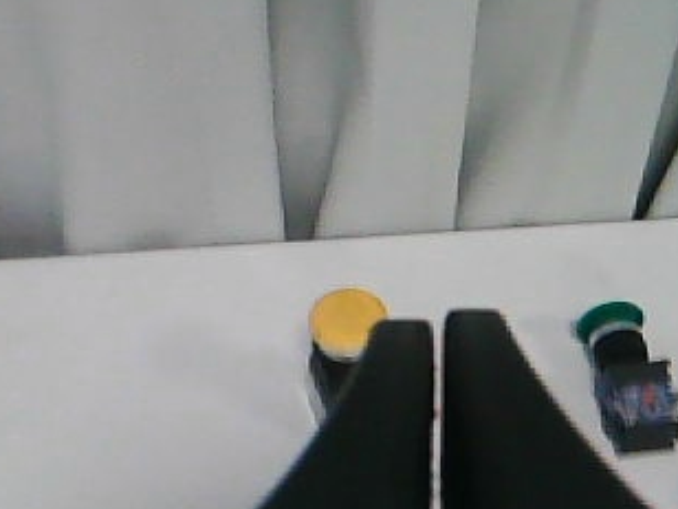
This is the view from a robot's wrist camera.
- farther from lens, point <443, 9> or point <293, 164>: point <293, 164>
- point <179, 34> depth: 53.1 centimetres
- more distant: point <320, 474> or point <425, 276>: point <425, 276>
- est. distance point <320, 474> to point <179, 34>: 46.9 centimetres
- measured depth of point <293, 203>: 66.6 centimetres
